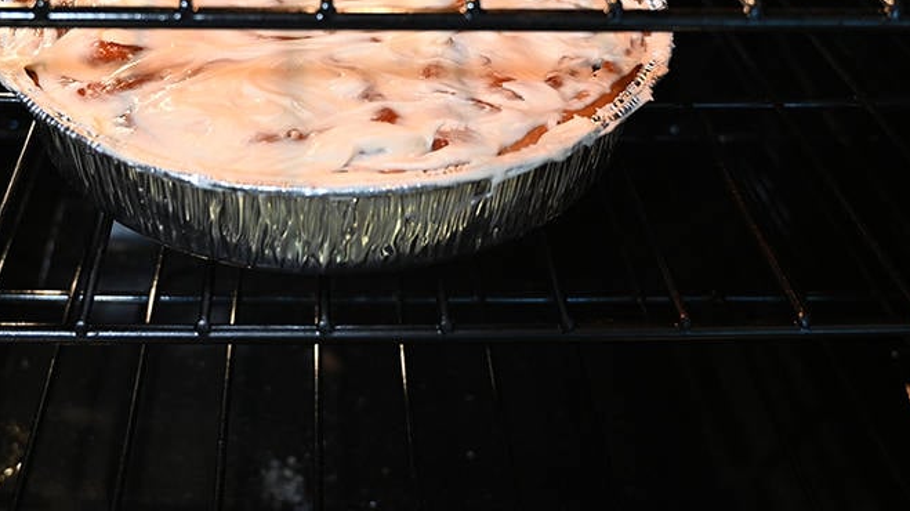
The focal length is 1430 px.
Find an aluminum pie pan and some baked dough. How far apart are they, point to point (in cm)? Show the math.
Aluminum pie pan: pixel (327, 210), depth ≈ 45.2 cm
Baked dough: pixel (326, 71), depth ≈ 49.7 cm
Offset across the image ≈ 4.5 cm
Depth offset = 49.7 - 45.2 = 4.5 cm
Distance = sqrt(offset across the image^2 + depth offset^2) = sqrt(4.5^2 + 4.5^2) = 6.4 cm
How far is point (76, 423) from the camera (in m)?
0.62
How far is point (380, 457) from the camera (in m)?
0.61
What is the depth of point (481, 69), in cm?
50.2
